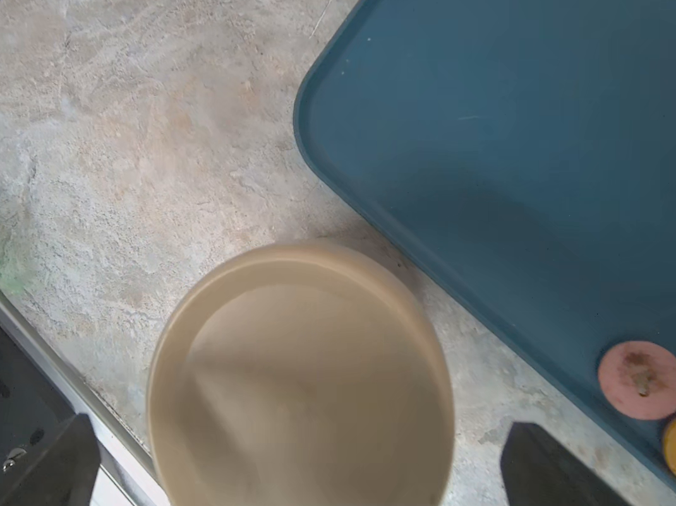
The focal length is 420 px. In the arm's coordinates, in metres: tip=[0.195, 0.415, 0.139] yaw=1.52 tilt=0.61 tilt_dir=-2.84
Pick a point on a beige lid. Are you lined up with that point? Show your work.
Beige lid: pixel (301, 423)
Going straight down, the gripper lands at: (312, 417)
Offset right in the image ≈ -0.003 m
Offset up in the image ≈ -0.001 m
Image right, in the arm's axes = (cos(yaw), sin(yaw)) = (cos(1.52), sin(1.52)) = (0.051, 0.999)
Image up, in the arm's axes = (-sin(yaw), cos(yaw)) = (-0.999, 0.051)
Move = offset right × image right + offset up × image up = -0.003 × (0.051, 0.999) + (-0.001) × (-0.999, 0.051) = (0.001, -0.003) m
Target = tip + move = (0.195, 0.415) + (0.001, -0.003) = (0.196, 0.412) m
Distance to move = √(0.001² + (-0.003)²) = 0.003 m
Lined up (within 0.02 m)? 0.003 < 0.02, so yes
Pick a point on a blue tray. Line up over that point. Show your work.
Blue tray: pixel (642, 3)
Going straight down, the gripper lands at: (312, 417)
Offset right in the image ≈ 0.129 m
Offset up in the image ≈ 0.143 m
Image right, in the arm's axes = (cos(yaw), sin(yaw)) = (cos(1.52), sin(1.52)) = (0.051, 0.999)
Image up, in the arm's axes = (-sin(yaw), cos(yaw)) = (-0.999, 0.051)
Move = offset right × image right + offset up × image up = 0.129 × (0.051, 0.999) + 0.143 × (-0.999, 0.051) = (-0.136, 0.136) m
Target = tip + move = (0.195, 0.415) + (-0.136, 0.136) = (0.059, 0.551) m
Distance to move = √((-0.136)² + 0.136²) = 0.192 m
Lined up before the move (within 0.02 m)? 0.192 ≥ 0.02, so no
